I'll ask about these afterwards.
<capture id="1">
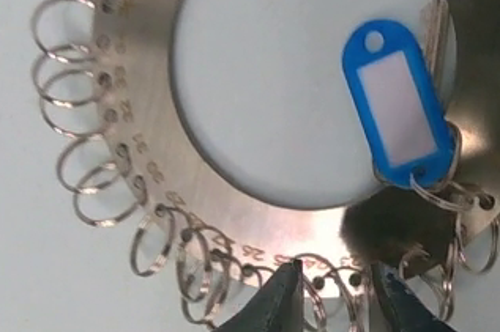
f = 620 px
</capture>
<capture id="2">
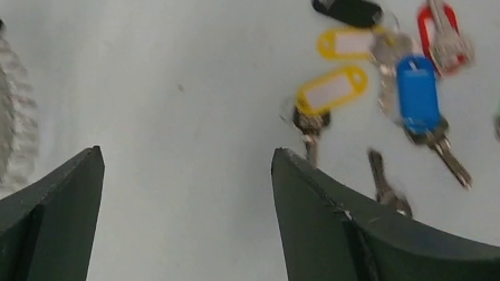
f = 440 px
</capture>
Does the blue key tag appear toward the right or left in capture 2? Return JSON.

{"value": "right"}

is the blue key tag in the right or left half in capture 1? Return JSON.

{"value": "right"}

